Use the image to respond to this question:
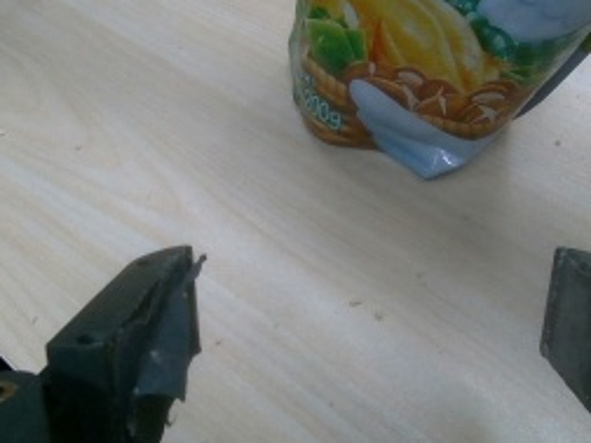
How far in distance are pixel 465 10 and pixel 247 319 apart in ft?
0.322

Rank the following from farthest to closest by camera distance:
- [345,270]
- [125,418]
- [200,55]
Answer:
[200,55], [345,270], [125,418]

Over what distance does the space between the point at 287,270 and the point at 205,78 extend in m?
0.091

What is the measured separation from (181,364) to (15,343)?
0.084 metres

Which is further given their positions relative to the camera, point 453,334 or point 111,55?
point 111,55

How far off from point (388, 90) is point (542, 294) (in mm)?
74

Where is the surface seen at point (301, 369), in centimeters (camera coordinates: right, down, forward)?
(0.2, 4.0, 13.7)

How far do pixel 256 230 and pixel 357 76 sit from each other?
0.056m

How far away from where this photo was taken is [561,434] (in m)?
0.123

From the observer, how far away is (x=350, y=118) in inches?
6.34

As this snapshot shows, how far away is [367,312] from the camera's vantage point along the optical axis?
5.67 inches

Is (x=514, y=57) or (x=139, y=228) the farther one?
(x=139, y=228)

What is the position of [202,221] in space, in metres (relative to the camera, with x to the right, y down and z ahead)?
(-0.029, 0.000, 0.165)

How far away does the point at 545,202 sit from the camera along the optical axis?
0.525ft

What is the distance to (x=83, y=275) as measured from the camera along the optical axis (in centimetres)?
15.7

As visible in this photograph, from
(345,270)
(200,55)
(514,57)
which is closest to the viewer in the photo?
(514,57)

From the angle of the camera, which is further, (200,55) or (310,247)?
(200,55)

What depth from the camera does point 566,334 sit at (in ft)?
0.291

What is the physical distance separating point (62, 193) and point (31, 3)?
11.4cm

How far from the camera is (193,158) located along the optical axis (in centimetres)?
17.9

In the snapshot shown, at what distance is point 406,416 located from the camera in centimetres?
12.8

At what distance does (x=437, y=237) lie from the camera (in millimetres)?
156

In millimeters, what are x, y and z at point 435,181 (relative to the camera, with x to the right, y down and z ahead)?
(46, -13, 168)
